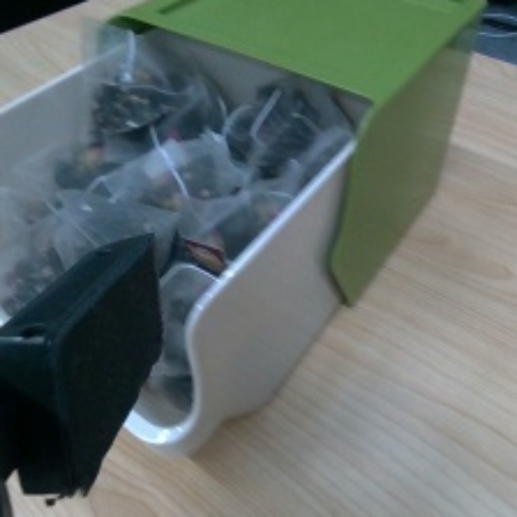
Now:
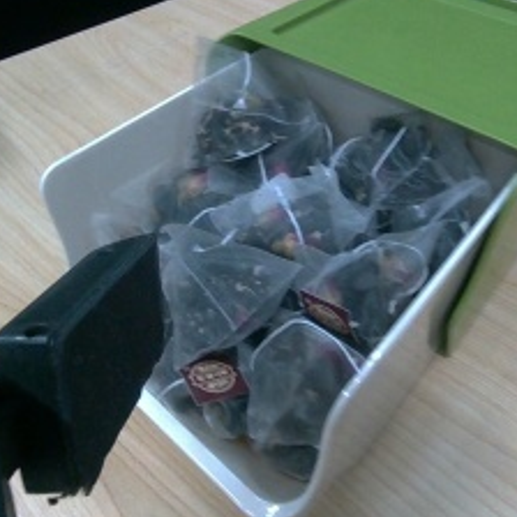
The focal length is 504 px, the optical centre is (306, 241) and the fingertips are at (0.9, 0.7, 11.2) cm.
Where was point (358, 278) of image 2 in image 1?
[233, 222]
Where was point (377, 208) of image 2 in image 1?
[257, 164]
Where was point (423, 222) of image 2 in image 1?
[295, 171]
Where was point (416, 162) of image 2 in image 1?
[288, 119]
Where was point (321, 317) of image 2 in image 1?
[203, 260]
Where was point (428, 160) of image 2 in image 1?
[298, 117]
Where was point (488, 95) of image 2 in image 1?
[350, 56]
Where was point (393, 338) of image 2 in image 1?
[247, 260]
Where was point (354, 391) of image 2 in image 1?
[207, 304]
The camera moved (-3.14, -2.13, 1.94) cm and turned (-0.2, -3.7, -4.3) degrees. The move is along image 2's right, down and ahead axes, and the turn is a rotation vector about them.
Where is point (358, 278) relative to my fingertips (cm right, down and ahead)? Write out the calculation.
In image 1: (233, 222)
Lens distortion: small
With the camera's turn undone = (233, 222) rotated by (0.2, 3.7, 4.3) degrees = (268, 216)
Parallax in x = 268 - 358 = -90 px
Pixels from centre = 268 - 306 = -38 px
Depth = (focal length * move right - pixels from centre * move ahead) / parallax = (504 * (-3.14) - (-38) * 1.94) / (-90) = (-1582.56 - (-73.72)) / (-90) = -1508.84 / (-90) = 16.8 cm
Right of the camera = (x - centre x) * depth / focal length = (358 - 306) * 16.8 / 504 = 1.7 cm
Down from the camera = (y - centre y) * depth / focal length = (278 - 241) * 16.8 / 504 = 1.2 cm
From the fingertips = (right, down, depth) - fingertips = (1.7, 1.2, 16.8) - (0.9, 0.7, 11.2) = (0.8, 0.5, 5.6) cm
Between the fingers? no
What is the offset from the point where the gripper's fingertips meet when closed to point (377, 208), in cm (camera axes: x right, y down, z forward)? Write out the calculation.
In image 1: (257, 164)
Lens distortion: small
With the camera's turn undone = (257, 164) rotated by (0.2, 3.7, 4.3) degrees = (296, 160)
Parallax in x = 296 - 377 = -81 px
Pixels from centre = 296 - 306 = -10 px
Depth = (focal length * move right - pixels from centre * move ahead) / parallax = (504 * (-3.14) - (-10) * 1.94) / (-81) = (-1582.56 - (-19.4)) / (-81) = -1563.16 / (-81) = 19.3 cm
Right of the camera = (x - centre x) * depth / focal length = (377 - 306) * 19.3 / 504 = 2.7 cm
Down from the camera = (y - centre y) * depth / focal length = (208 - 241) * 19.3 / 504 = -1.3 cm
From the fingertips = (right, down, depth) - fingertips = (2.7, -1.3, 19.3) - (0.9, 0.7, 11.2) = (1.8, -2.0, 8.1) cm
Between the fingers? no
